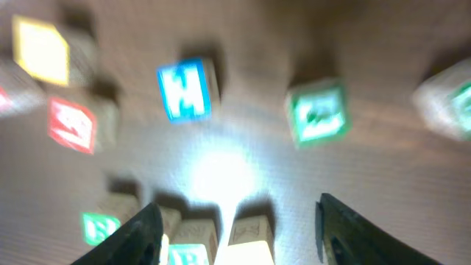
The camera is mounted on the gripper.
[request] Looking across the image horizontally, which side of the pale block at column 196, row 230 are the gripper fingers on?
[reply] right
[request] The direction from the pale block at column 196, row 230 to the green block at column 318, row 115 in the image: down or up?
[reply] up
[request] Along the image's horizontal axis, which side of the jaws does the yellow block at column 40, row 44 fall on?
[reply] left
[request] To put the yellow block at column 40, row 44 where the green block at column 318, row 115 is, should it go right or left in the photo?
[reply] right
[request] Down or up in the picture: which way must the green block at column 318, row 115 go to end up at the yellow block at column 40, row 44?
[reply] up
